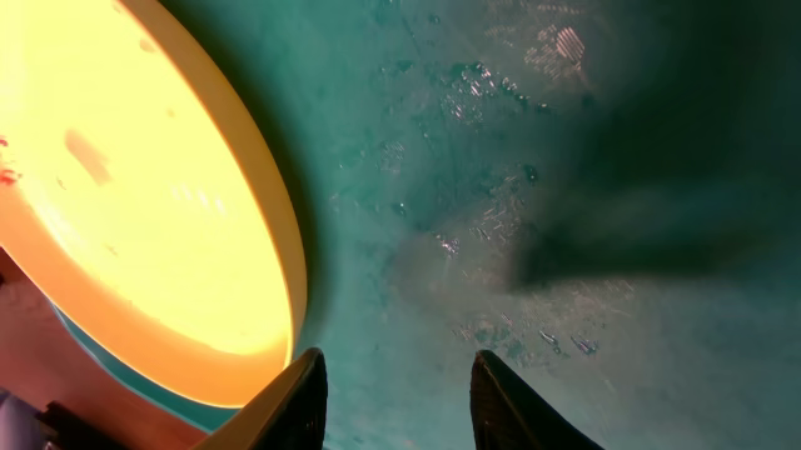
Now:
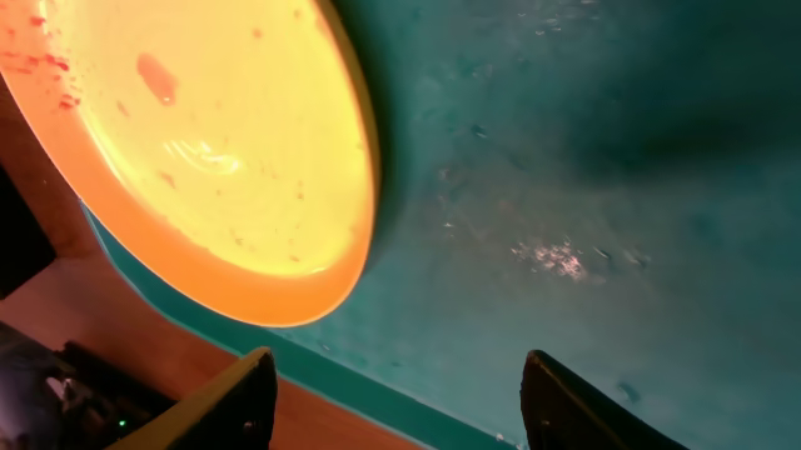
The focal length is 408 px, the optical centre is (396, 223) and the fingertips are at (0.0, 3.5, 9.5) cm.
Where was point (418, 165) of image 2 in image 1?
[343, 240]
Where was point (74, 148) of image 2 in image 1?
[18, 221]
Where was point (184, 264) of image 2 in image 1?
[135, 337]
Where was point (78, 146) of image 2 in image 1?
[23, 220]
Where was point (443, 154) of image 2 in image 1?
[367, 228]
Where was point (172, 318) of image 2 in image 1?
[134, 390]
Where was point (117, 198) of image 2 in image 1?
[64, 269]
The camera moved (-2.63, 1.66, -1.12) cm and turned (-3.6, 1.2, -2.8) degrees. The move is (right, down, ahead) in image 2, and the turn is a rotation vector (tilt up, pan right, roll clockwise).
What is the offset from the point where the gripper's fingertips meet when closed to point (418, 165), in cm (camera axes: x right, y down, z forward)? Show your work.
Match in image 1: (343, 240)
Lens distortion: small
Without the rotation = (343, 240) rotated by (3.6, -1.2, 2.8) degrees = (334, 212)
Disparity in x = 334 - 418 = -84 px
Pixels from centre = 334 - 396 = -62 px
Depth = (focal length * move right - pixels from centre * move ahead) / disparity = (408 * (-2.63) - (-62) * (-1.12)) / (-84) = (-1073.04 - 69.44) / (-84) = -1142.48 / (-84) = 13.6 cm
Right of the camera = (x - centre x) * depth / focal length = (418 - 396) * 13.6 / 408 = 0.7 cm
Down from the camera = (y - centre y) * depth / focal length = (165 - 223) * 13.6 / 408 = -1.9 cm
From the fingertips = (right, down, depth) - fingertips = (0.7, -1.9, 13.6) - (0.0, 3.5, 9.5) = (0.7, -5.4, 4.1) cm
Between the fingers? no
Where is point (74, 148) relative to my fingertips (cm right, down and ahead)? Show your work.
Match in image 1: (18, 221)
Lens distortion: small
Without the rotation = (18, 221) rotated by (3.6, -1.2, 2.8) degrees = (2, 176)
Disparity in x = 2 - 74 = -72 px
Pixels from centre = 2 - 396 = -394 px
Depth = (focal length * move right - pixels from centre * move ahead) / disparity = (408 * (-2.63) - (-394) * (-1.12)) / (-72) = (-1073.04 - 441.28) / (-72) = -1514.32 / (-72) = 21.0 cm
Right of the camera ≈ -16.8 cm
Down from the camera ≈ -3.9 cm
From the fingertips = (right, down, depth) - fingertips = (-16.8, -3.9, 21.0) - (0.0, 3.5, 9.5) = (-16.8, -7.4, 11.5) cm
Between the fingers? no
